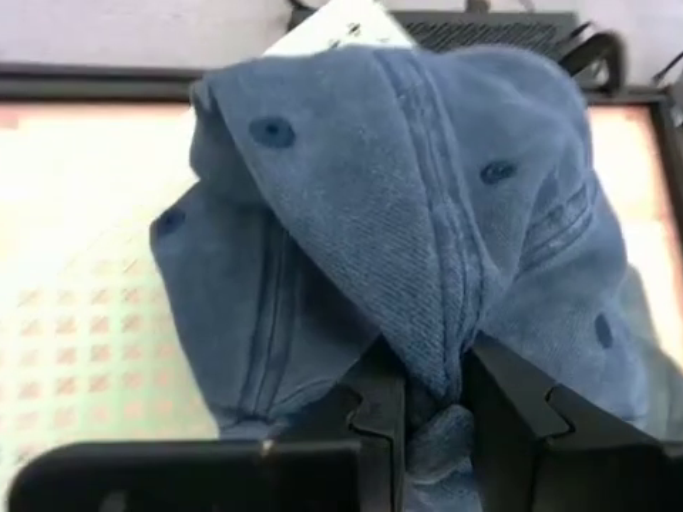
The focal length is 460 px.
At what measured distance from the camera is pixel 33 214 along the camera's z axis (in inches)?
12.88

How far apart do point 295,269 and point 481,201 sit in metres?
0.050

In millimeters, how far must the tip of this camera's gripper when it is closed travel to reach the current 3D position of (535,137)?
57

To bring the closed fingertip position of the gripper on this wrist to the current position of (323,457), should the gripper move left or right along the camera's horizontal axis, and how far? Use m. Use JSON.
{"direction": "left", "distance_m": 0.022}

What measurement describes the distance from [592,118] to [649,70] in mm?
1840

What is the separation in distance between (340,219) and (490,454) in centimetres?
5.4

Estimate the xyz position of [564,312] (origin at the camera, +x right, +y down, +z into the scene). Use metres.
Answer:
(0.058, 0.015, 0.115)

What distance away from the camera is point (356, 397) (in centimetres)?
7.0

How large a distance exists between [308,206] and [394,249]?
0.071 feet

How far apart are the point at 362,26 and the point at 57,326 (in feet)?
0.652

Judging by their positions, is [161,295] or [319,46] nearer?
[161,295]

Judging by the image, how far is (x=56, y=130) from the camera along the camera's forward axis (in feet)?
1.112

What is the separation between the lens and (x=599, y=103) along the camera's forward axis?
49.4 cm

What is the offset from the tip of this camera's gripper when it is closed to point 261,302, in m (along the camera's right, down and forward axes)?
(-0.041, -0.008, 0.013)

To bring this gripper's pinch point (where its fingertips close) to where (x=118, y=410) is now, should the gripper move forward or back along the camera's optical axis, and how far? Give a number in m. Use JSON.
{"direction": "forward", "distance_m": 0.079}

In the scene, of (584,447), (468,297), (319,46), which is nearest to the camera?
(584,447)

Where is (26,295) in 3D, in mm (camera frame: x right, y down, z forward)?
(-118, 15, 184)

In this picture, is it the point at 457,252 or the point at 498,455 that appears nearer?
the point at 498,455

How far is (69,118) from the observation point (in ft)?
1.122

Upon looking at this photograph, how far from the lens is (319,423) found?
2.47 inches

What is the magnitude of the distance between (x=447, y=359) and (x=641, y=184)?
53.5 centimetres

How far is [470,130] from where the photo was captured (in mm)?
109

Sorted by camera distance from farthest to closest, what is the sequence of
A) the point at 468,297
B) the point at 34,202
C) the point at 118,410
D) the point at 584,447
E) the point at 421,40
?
the point at 421,40 > the point at 34,202 > the point at 118,410 > the point at 468,297 > the point at 584,447

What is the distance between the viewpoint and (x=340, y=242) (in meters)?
0.097

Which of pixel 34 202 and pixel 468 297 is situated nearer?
pixel 468 297

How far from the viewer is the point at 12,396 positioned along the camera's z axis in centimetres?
17.8

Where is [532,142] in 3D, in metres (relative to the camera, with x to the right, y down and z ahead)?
(0.047, -0.028, 0.110)
